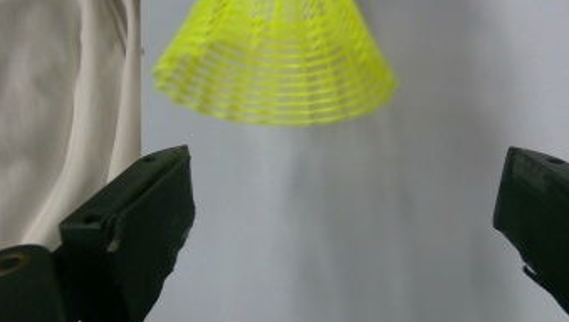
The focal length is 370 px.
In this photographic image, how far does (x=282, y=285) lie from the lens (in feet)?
0.626

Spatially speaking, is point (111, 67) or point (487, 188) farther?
point (111, 67)

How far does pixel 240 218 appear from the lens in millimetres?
195

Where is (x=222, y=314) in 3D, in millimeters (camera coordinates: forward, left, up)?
(191, 31, -78)

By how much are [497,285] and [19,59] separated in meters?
0.289

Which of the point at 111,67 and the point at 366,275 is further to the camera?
the point at 111,67

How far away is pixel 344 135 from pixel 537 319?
137 mm

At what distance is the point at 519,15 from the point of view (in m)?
0.195

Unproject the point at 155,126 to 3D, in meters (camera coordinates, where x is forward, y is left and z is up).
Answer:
(0.203, 0.070, 0.019)

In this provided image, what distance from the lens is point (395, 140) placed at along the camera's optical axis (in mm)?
193

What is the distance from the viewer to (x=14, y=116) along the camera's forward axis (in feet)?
0.686

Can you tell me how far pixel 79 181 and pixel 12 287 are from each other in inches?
7.49

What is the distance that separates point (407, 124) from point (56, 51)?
21.3 cm

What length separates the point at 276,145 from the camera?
19.7cm

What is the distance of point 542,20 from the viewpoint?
194 mm

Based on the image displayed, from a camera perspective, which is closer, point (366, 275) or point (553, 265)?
point (553, 265)

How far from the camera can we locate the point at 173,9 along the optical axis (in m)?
0.208

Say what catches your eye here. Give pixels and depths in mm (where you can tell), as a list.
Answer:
- skirt [276,49]
- white cloth [41,77]: 220 mm
